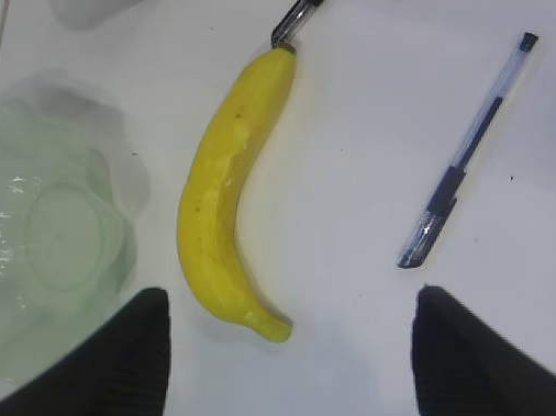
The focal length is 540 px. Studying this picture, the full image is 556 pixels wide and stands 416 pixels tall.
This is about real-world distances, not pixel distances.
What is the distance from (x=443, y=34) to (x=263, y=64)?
11.2cm

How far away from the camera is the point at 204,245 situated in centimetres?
36.2

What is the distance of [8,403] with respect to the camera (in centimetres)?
7.7

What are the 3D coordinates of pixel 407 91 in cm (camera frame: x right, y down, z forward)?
(8.0, -7.2, 33.2)

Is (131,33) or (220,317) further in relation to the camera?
(131,33)

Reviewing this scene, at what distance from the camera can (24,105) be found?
0.456 meters

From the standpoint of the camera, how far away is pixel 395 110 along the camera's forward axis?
1.102 feet

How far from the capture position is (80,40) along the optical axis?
0.459 m

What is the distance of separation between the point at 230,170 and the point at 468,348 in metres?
0.278

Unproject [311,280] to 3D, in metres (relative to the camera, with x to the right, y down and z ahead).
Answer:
(0.023, 0.049, 0.368)

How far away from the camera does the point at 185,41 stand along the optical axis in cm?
40.9

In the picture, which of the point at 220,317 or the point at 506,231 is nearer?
the point at 506,231

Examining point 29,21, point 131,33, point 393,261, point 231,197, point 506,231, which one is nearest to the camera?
point 506,231

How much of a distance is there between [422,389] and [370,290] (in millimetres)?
237

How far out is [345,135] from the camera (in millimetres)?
352

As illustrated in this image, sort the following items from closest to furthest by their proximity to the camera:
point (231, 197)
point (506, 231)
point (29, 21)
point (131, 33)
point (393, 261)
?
1. point (506, 231)
2. point (393, 261)
3. point (231, 197)
4. point (131, 33)
5. point (29, 21)

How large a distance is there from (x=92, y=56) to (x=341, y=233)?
0.263 m

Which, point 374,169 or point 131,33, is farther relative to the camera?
point 131,33

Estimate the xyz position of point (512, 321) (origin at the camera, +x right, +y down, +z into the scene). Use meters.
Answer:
(0.133, 0.064, 0.311)

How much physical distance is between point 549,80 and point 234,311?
236mm

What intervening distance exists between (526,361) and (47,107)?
47.5cm

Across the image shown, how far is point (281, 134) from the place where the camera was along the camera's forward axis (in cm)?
37.3

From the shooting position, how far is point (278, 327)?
0.366 meters
